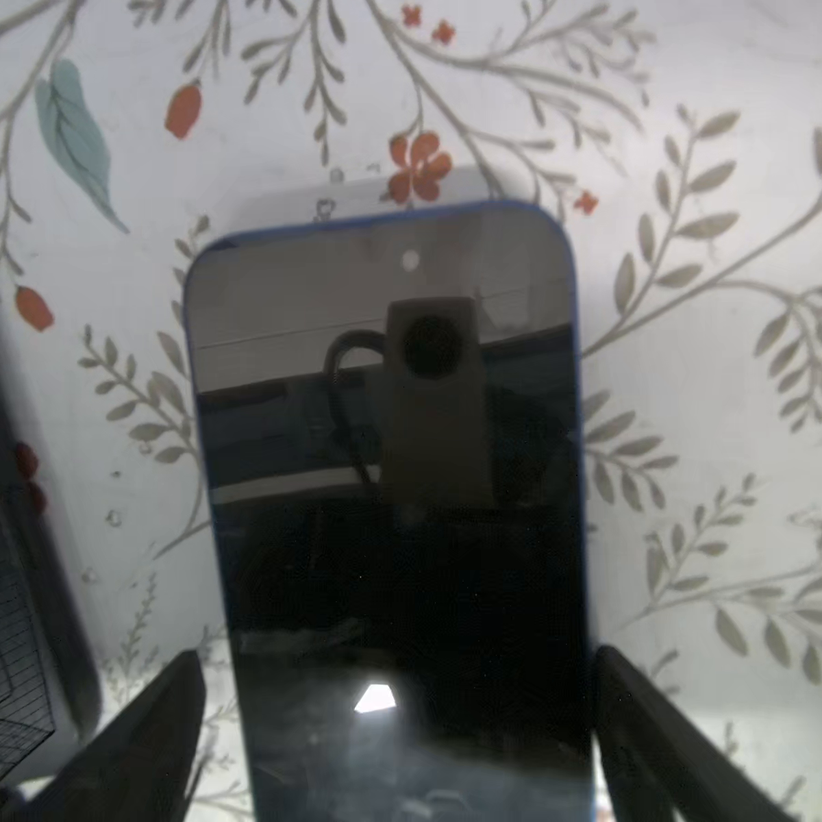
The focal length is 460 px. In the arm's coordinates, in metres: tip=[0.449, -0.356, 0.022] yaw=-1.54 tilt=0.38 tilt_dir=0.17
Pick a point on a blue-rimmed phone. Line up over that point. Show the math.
Blue-rimmed phone: pixel (390, 463)
Going straight down, the gripper lands at: (392, 672)
Offset right in the picture ≈ 0.000 m
Offset up in the picture ≈ 0.042 m
Picture right, in the arm's axes = (cos(yaw), sin(yaw)) = (cos(-1.54), sin(-1.54)) = (0.031, -1.000)
Picture up, in the arm's axes = (-sin(yaw), cos(yaw)) = (1.000, 0.031)
Move = offset right × picture right + offset up × picture up = 0.000 × (0.031, -1.000) + 0.042 × (1.000, 0.031) = (0.042, 0.001) m
Target = tip + move = (0.449, -0.356) + (0.042, 0.001) = (0.491, -0.355) m
Distance to move = √(0.042² + 0.001²) = 0.042 m
Lined up before the move (within 0.02 m)? 0.042 ≥ 0.02, so no
